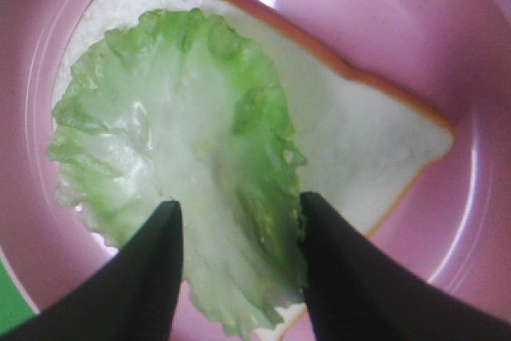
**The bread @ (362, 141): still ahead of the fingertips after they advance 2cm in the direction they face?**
yes

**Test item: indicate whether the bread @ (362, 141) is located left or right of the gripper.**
right

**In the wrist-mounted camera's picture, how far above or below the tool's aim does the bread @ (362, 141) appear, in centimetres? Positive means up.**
0.9

